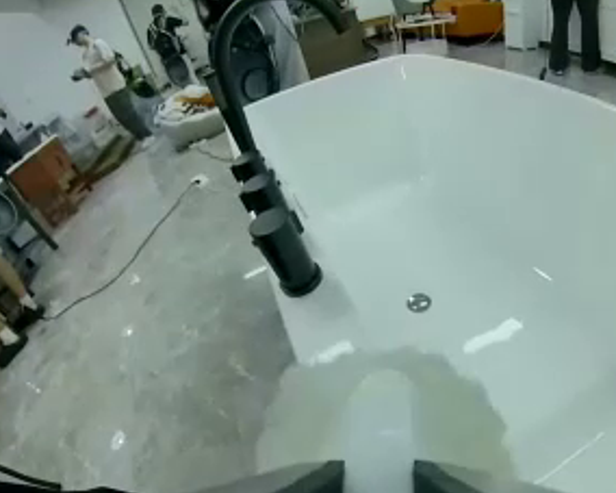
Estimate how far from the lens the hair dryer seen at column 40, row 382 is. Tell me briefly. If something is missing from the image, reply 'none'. none
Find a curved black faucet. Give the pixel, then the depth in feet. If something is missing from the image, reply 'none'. column 259, row 187, 1.3 feet
